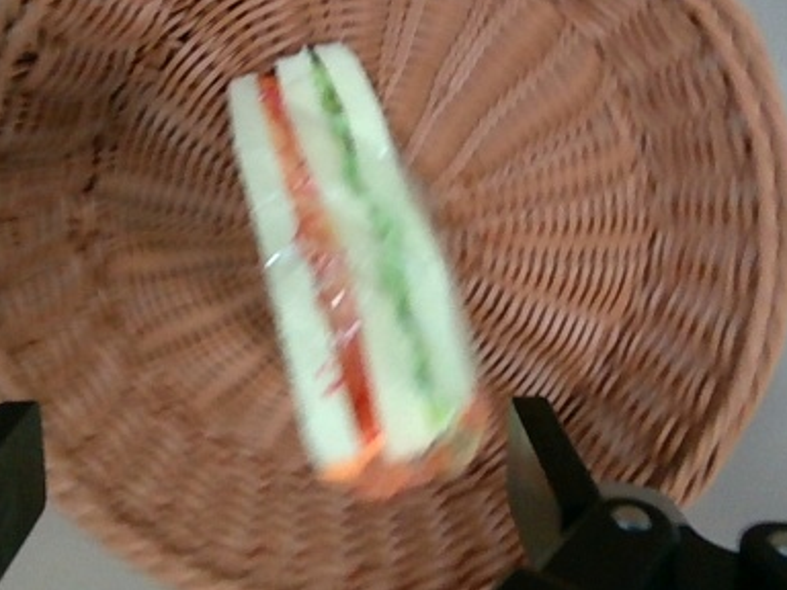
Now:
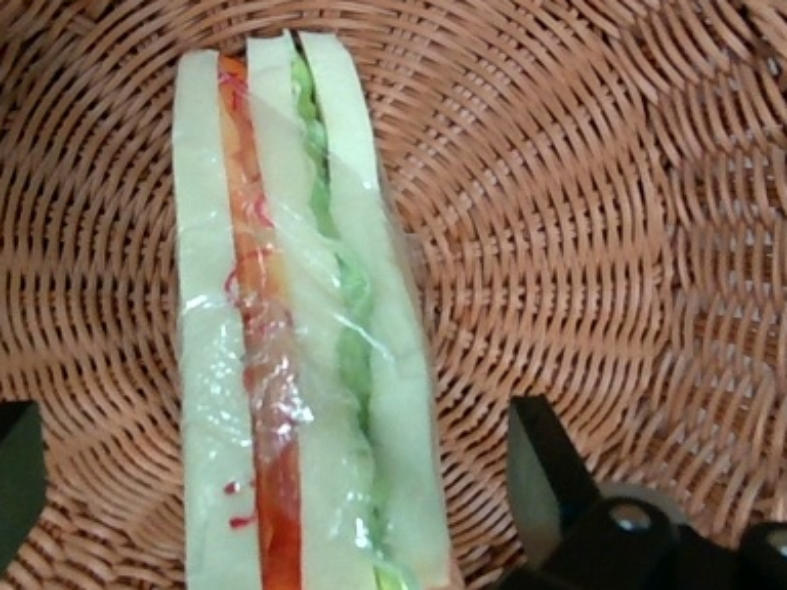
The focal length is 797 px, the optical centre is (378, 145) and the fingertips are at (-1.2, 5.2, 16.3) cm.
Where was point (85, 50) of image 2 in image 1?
[157, 92]
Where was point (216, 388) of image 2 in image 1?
[300, 310]
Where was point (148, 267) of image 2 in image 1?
[240, 246]
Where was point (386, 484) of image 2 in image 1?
[425, 349]
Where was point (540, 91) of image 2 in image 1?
[510, 50]
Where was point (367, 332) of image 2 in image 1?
[399, 252]
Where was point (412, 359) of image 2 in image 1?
[429, 269]
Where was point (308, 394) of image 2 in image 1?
[364, 302]
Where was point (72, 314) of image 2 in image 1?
[192, 293]
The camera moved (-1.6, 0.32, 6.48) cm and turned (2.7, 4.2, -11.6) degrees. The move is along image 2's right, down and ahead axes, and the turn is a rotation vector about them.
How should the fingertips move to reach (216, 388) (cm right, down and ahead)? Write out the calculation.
Match in image 1: (300, 310)
Lens distortion: small
With the camera's turn undone = (300, 310) rotated by (-2.7, -4.2, 11.6) degrees = (203, 326)
Disparity in y = 326 - 388 = -62 px
Pixels from centre = 326 - 145 = 181 px
Depth = (focal length * move down - pixels from centre * move ahead) / disparity = (797 * 0.32 - 181 * 6.48) / (-62) = (255.04 - 1172.88) / (-62) = -917.84 / (-62) = 14.8 cm
Right of the camera = (x - centre x) * depth / focal length = (216 - 378) * 14.8 / 797 = -3.0 cm
Down from the camera = (y - centre y) * depth / focal length = (388 - 145) * 14.8 / 797 = 4.5 cm
Offset = (right, down, depth) - fingertips = (-3.0, 4.5, 14.8) - (-1.2, 5.2, 16.3) = (-1.8, -0.7, -1.5) cm
Would closing now pinch that exact spot? yes
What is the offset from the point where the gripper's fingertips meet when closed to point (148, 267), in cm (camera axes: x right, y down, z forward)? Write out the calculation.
Match in image 1: (240, 246)
Lens distortion: small
With the camera's turn undone = (240, 246) rotated by (-2.7, -4.2, 11.6) degrees = (156, 250)
Disparity in y = 250 - 267 = -17 px
Pixels from centre = 250 - 145 = 105 px
Depth = (focal length * move down - pixels from centre * move ahead) / disparity = (797 * 0.32 - 105 * 6.48) / (-17) = (255.04 - 680.4) / (-17) = -425.36 / (-17) = 25.0 cm
Right of the camera = (x - centre x) * depth / focal length = (148 - 378) * 25.0 / 797 = -7.2 cm
Down from the camera = (y - centre y) * depth / focal length = (267 - 145) * 25.0 / 797 = 3.8 cm
Offset = (right, down, depth) - fingertips = (-7.2, 3.8, 25.0) - (-1.2, 5.2, 16.3) = (-6.0, -1.4, 8.7) cm
Would closing now pinch that exact spot? no
